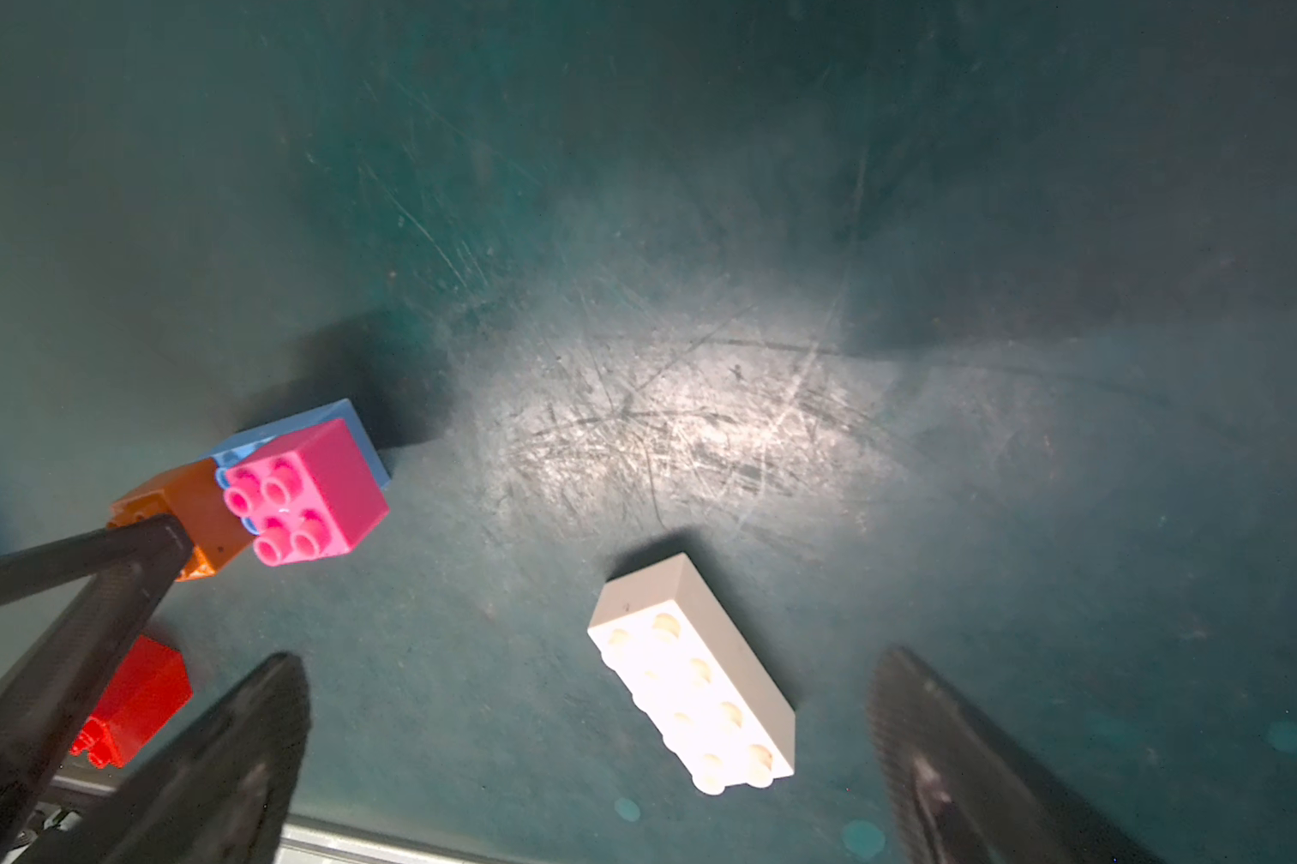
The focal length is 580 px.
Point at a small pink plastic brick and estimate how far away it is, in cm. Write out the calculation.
Location: (308, 490)
Edges: (274, 440), (333, 555)
Span in pixels = sqrt((333 - 274)**2 + (555 - 440)**2) = 129 px
Actual span ~ 3.6 cm
Depth = focal length * actual span / span in pixels = 580 * 3.6 / 129 = 16.2 cm
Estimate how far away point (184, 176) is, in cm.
18.5
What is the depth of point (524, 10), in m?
0.134
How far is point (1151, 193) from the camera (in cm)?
11.0
